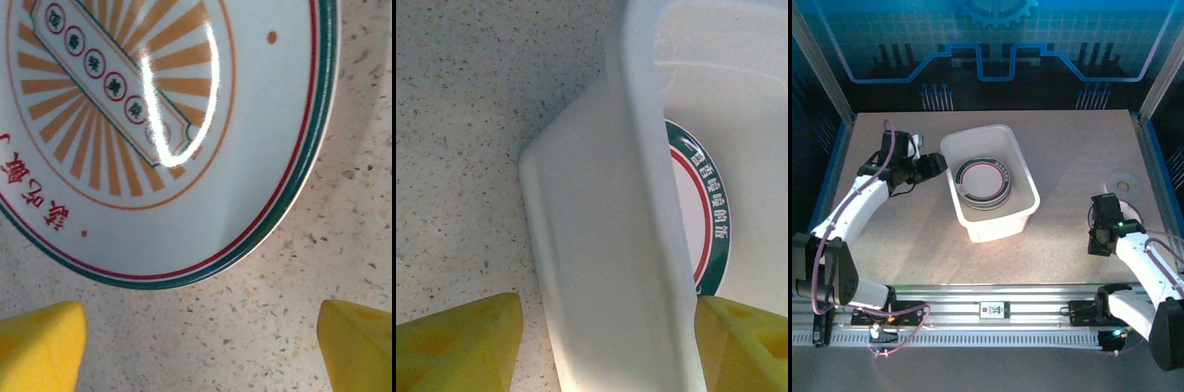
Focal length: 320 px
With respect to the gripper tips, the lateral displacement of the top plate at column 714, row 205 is 101 mm to the right.
